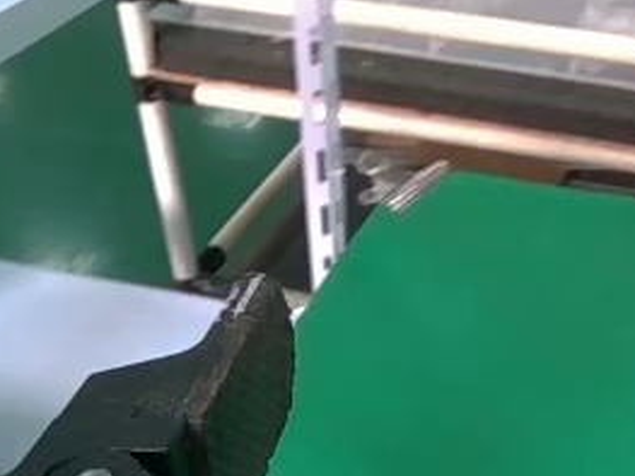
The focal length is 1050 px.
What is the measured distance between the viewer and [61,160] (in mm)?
2383

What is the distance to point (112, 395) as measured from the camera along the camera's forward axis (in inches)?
5.24

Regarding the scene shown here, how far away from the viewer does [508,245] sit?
2.503ft

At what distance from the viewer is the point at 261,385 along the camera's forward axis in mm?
146

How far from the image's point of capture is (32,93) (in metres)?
2.647

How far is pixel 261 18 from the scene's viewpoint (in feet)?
3.835

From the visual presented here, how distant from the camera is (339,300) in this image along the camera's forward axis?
2.391 feet

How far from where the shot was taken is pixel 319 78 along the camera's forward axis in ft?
2.650

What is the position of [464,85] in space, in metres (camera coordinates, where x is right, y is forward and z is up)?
(0.151, 1.066, 0.154)

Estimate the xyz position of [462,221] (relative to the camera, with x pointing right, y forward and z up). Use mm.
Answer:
(110, 790, 13)

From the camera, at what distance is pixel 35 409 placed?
86.6cm

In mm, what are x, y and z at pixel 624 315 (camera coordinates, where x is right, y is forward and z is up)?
(206, 687, -53)
